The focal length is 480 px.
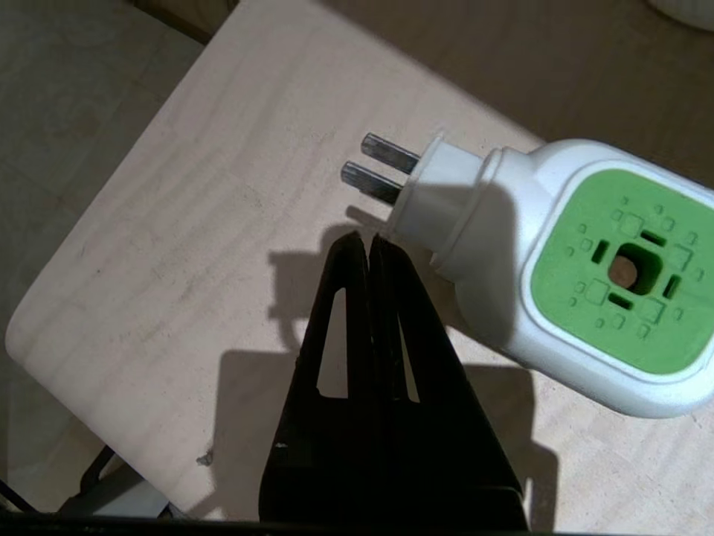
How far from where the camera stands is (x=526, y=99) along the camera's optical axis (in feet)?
0.62

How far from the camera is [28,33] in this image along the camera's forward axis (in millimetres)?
1120

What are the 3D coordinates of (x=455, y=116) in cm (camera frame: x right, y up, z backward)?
(3.8, 5.9, -19.1)

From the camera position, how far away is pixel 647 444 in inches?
7.14

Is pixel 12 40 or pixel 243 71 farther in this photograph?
pixel 12 40

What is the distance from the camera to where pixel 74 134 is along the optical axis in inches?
42.39

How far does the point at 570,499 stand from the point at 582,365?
0.11 metres

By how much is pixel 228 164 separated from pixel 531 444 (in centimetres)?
16.1

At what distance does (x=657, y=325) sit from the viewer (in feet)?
0.32

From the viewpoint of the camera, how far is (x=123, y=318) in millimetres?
200

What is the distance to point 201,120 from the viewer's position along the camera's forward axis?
0.20 metres

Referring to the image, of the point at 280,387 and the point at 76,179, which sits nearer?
the point at 280,387

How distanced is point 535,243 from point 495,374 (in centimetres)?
9.7

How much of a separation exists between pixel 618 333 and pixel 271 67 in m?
0.17

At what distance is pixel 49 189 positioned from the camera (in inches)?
41.79

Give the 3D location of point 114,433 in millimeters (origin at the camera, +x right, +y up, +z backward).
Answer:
(-102, -69, -194)

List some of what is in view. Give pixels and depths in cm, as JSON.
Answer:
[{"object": "pale table", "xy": [145, 246], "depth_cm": 20.2}]

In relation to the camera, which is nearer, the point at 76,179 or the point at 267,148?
the point at 267,148
